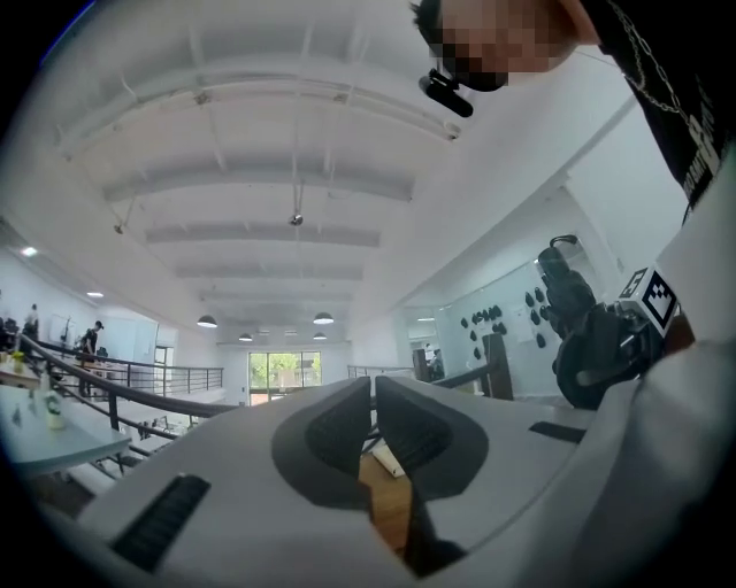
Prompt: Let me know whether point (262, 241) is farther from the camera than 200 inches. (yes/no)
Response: No.

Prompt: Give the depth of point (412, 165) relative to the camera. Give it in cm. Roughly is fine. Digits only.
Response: 213

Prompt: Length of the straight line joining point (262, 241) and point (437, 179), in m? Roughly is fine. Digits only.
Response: 3.39

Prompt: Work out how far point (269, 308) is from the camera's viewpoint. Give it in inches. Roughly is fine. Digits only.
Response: 230

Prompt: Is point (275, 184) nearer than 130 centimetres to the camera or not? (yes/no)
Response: No.

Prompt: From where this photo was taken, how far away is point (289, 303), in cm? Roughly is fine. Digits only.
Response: 578

